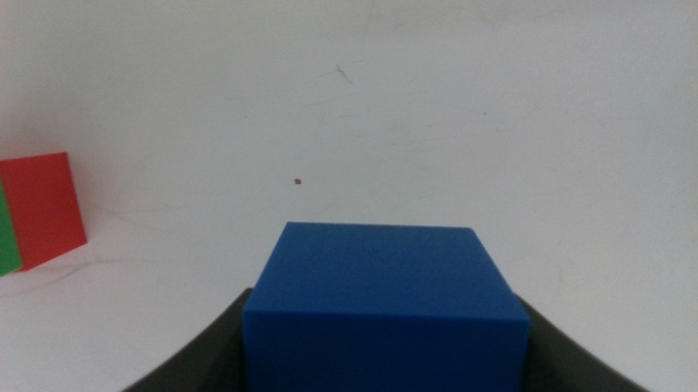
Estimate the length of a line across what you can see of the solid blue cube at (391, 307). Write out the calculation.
True size ≈ 5.5 cm
Opposite edges: (244, 307), (521, 307)
Size in pixels = 521 - 244 = 277 px
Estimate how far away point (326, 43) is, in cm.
25.2
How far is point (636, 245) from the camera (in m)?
0.262
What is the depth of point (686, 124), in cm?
25.3
